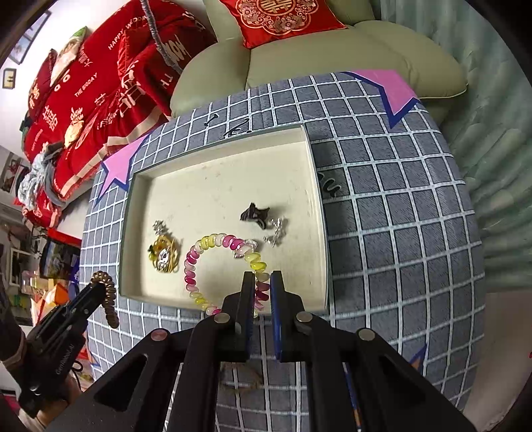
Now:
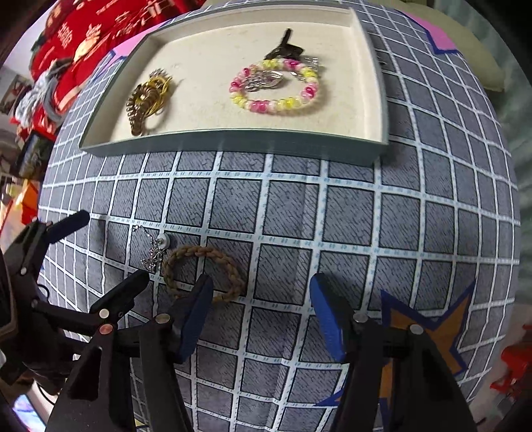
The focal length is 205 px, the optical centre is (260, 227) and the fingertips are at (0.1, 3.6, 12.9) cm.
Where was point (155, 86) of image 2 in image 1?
[165, 248]
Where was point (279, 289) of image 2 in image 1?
[281, 378]
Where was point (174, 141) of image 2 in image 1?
[196, 308]
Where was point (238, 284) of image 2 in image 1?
[258, 380]
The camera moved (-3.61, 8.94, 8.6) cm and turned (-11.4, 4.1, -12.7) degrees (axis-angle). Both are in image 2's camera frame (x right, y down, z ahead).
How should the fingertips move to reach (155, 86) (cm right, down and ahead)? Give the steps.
In image 1: (165, 248)
Lens distortion: too large to triangulate
Depth by eye ≈ 14.5 cm
Right of the camera ≈ -10.3 cm
Down from the camera ≈ -13.7 cm
From the fingertips = (right, down, depth) − fingertips = (-10.3, -13.7, 14.5) − (0.1, 3.6, 12.9) = (-10.4, -17.3, 1.6) cm
Between the fingers? no
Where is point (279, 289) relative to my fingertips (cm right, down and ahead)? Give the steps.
In image 1: (281, 378)
Lens distortion: too large to triangulate
Depth by eye ≈ 12.0 cm
Right of the camera ≈ 1.2 cm
Down from the camera ≈ 3.8 cm
From the fingertips = (right, down, depth) − fingertips = (1.2, 3.8, 12.0) − (0.1, 3.6, 12.9) = (1.1, 0.2, -0.9) cm
Between the fingers? yes
